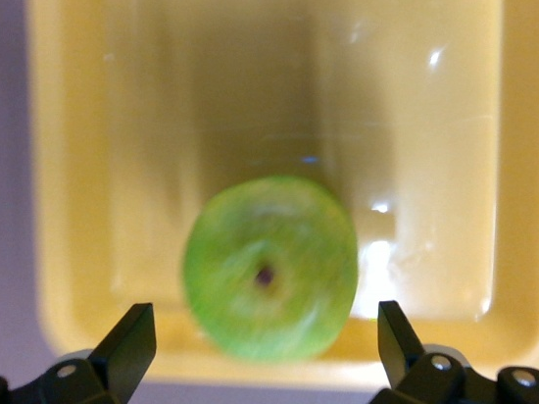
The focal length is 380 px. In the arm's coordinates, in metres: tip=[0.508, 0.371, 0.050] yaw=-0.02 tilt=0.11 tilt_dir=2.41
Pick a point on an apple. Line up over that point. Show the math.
Apple: pixel (269, 269)
Where the gripper would land: (266, 308)
Offset right in the picture ≈ 0.005 m
Offset up in the picture ≈ 0.024 m
Picture right, in the arm's axes = (cos(yaw), sin(yaw)) = (cos(-0.02), sin(-0.02)) = (1.000, -0.020)
Picture up, in the arm's axes = (-sin(yaw), cos(yaw)) = (0.020, 1.000)
Move = offset right · picture right + offset up · picture up = 0.005 · (1.000, -0.020) + 0.024 · (0.020, 1.000) = (0.005, 0.024) m
Target = tip + move = (0.508, 0.371) + (0.005, 0.024) = (0.513, 0.395) m
Length of the move = √(0.005² + 0.024²) = 0.025 m
Lined up already (within 0.02 m)? 0.025 ≥ 0.02, so no
